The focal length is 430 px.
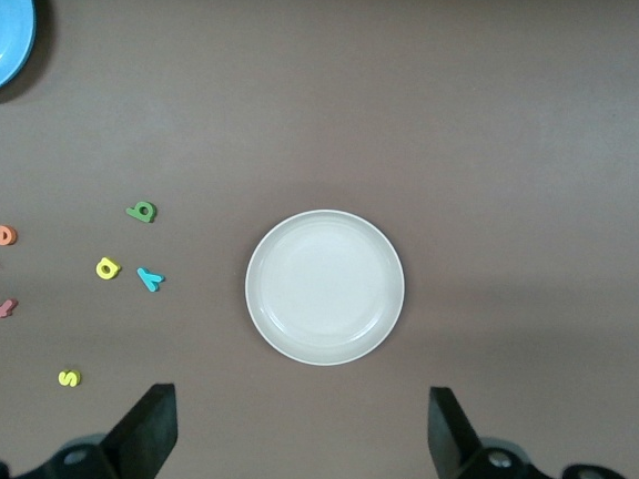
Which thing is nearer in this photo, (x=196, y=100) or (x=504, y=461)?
(x=504, y=461)

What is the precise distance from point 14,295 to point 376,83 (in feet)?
1.794

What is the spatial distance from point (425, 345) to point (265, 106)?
370 mm

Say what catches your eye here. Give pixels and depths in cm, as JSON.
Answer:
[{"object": "empty beige plate", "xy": [325, 287], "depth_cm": 55.5}]

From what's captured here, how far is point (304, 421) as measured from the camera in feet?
1.913

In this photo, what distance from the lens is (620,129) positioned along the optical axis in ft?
1.716

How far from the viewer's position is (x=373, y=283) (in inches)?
21.67

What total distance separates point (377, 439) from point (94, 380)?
39.3cm

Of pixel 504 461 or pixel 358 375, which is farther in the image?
pixel 358 375

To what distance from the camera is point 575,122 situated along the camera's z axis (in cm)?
52.4

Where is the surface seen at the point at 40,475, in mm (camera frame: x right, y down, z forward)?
(-66, 56, 103)

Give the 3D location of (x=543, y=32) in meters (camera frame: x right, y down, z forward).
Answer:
(0.275, -0.255, 0.514)

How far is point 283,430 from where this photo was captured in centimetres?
58.6

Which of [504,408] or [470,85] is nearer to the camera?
[470,85]

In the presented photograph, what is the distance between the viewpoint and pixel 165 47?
534mm

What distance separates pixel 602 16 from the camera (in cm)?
51.0

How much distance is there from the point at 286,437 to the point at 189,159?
1.292 ft

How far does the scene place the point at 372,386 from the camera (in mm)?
573
